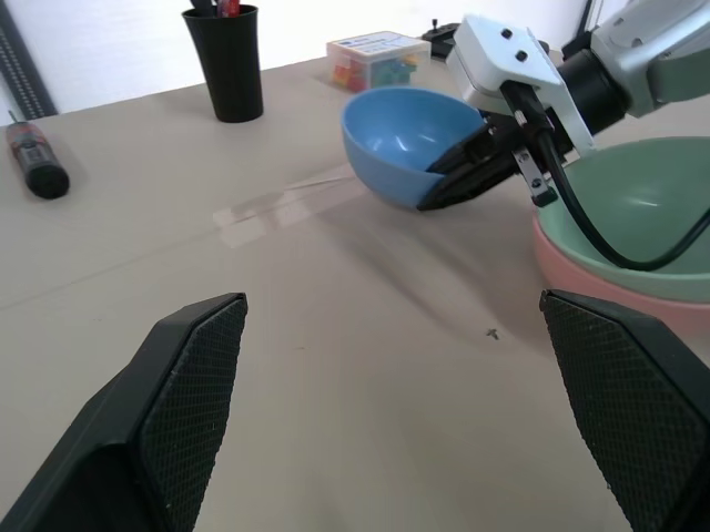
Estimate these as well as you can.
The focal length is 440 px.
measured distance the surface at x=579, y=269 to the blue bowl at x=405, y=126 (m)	0.236
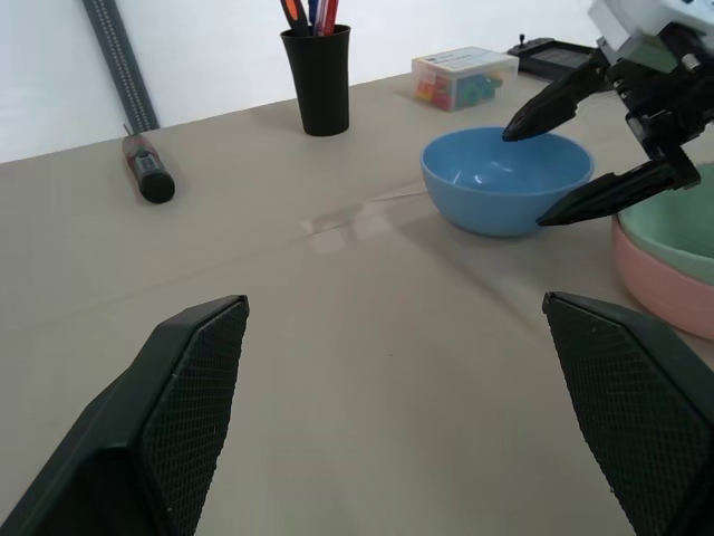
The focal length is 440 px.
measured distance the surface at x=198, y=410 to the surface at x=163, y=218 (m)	0.429
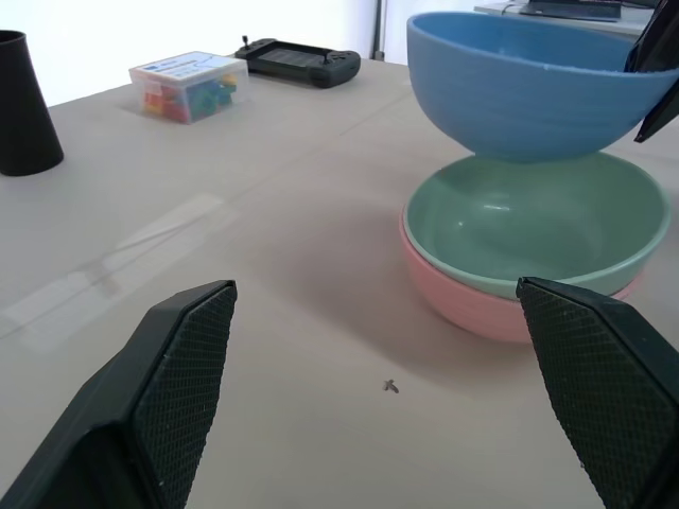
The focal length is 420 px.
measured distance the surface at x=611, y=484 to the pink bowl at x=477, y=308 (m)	0.152
